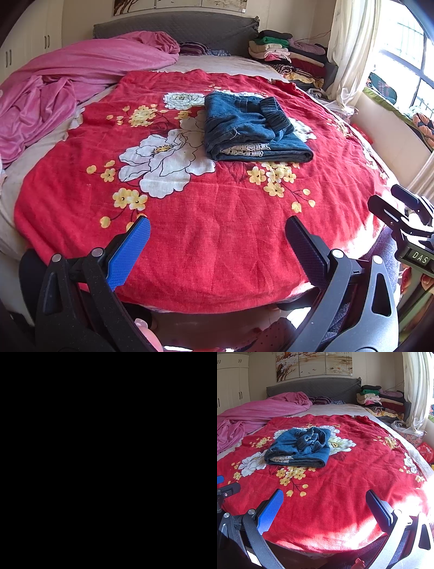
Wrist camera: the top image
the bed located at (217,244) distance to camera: 16.9 centimetres
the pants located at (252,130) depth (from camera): 21.9 centimetres
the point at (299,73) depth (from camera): 143.7 centimetres
